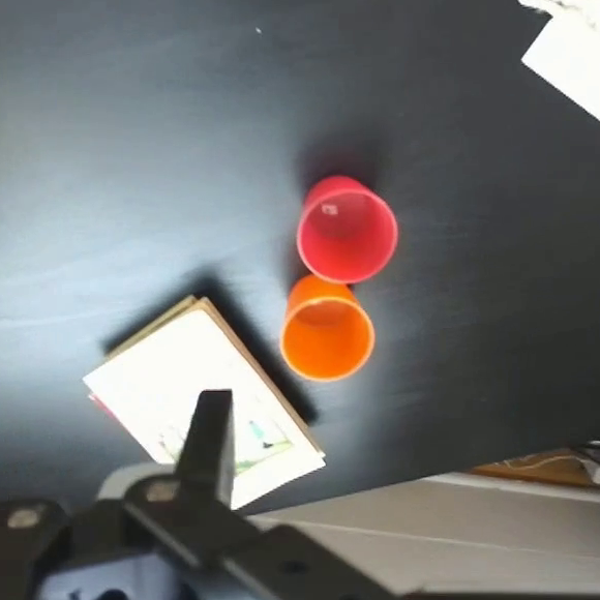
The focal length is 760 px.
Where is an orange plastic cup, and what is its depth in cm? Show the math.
Location: (327, 339)
Edge pixels: (319, 380), (338, 283)
Span in the image = √((338 - 319)² + (380 - 283)²) = 99 px
Actual span ≈ 8.2 cm
Distance from the camera = focal length · actual span / span in the image = 760 · 8.2 / 99 = 62.9 cm
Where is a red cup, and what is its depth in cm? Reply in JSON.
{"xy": [346, 226], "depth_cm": 66.5}
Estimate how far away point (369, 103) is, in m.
0.624
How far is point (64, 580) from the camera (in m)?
0.106
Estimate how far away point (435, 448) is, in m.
0.776
